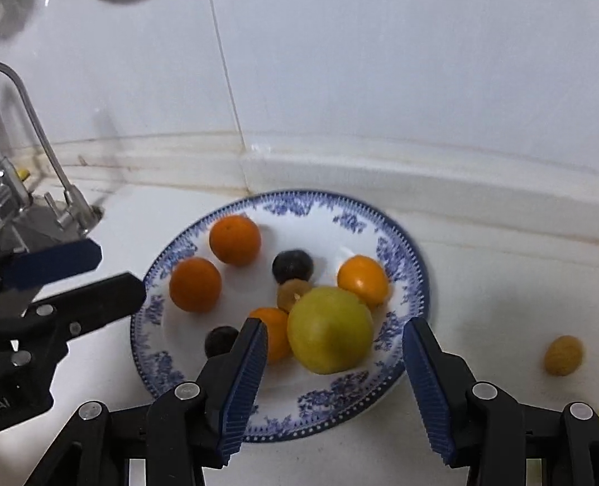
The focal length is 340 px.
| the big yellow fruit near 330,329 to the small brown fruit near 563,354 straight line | 0.138 metres |
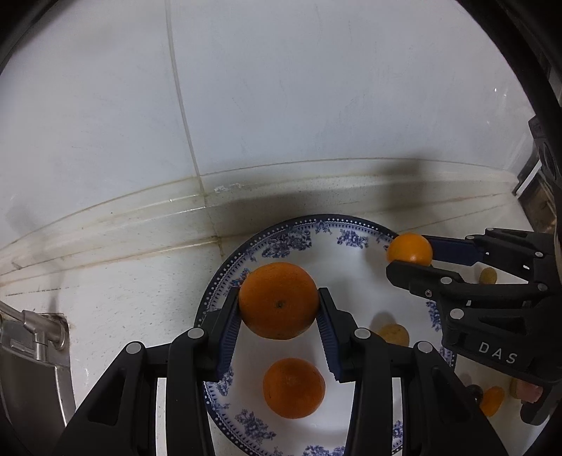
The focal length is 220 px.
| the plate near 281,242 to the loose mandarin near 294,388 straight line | 0.112 metres |
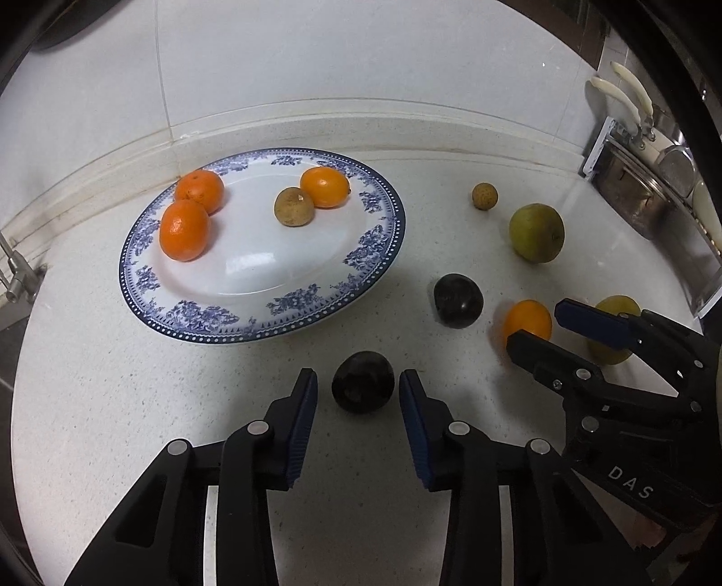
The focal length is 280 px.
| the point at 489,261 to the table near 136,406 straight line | 0.247 metres |
